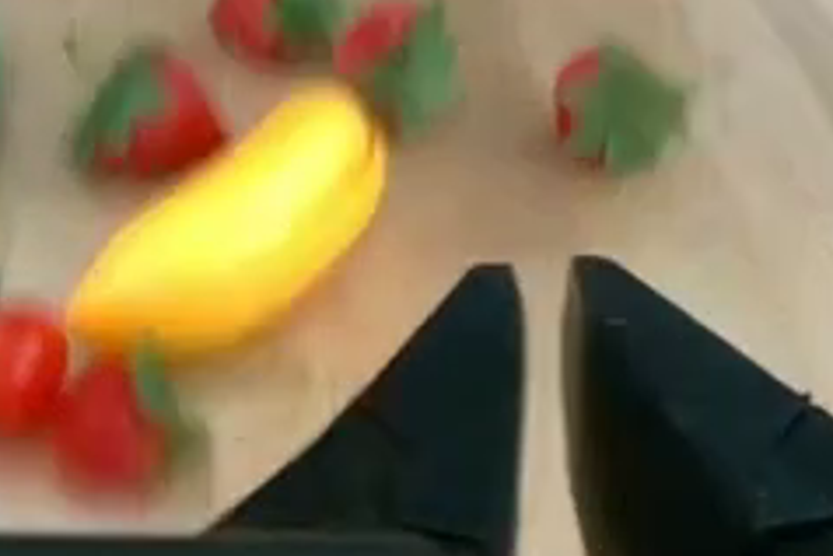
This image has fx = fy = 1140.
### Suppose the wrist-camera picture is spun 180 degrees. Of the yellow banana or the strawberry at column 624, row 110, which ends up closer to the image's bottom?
the strawberry

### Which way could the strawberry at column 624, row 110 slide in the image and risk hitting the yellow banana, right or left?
left

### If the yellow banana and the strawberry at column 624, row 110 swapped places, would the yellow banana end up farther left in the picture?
no

